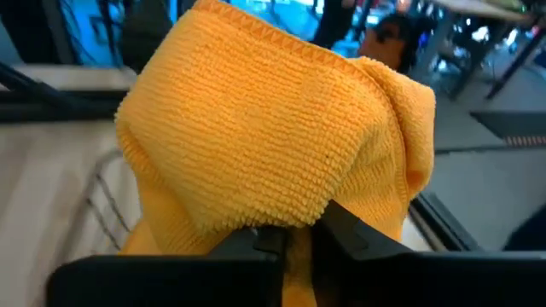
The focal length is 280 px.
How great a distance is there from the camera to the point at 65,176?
36.8cm

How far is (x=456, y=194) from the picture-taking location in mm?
1724

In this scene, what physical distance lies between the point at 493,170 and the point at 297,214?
2.488 meters

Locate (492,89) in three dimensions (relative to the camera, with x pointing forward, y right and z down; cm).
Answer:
(297.2, 238.6, -67.5)

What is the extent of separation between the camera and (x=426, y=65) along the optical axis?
2632 millimetres

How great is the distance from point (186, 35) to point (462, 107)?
3228 millimetres

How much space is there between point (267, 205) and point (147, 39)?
1.371 feet

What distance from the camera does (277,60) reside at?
3.67 inches

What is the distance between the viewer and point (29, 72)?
1.714ft

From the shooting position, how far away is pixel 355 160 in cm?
8.9

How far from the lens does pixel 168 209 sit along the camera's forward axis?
0.094m

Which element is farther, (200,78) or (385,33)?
(385,33)

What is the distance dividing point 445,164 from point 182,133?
2.256m

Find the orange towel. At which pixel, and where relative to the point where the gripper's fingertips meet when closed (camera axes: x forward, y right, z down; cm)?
(297, 228), offset (-2.9, -0.3, 0.3)

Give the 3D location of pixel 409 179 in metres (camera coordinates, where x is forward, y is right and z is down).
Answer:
(0.111, 0.055, 0.011)

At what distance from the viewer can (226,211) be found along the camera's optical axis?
0.247 ft

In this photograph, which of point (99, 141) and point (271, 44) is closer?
point (271, 44)

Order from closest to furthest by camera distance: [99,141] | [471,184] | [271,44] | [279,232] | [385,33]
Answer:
[279,232] → [271,44] → [99,141] → [471,184] → [385,33]
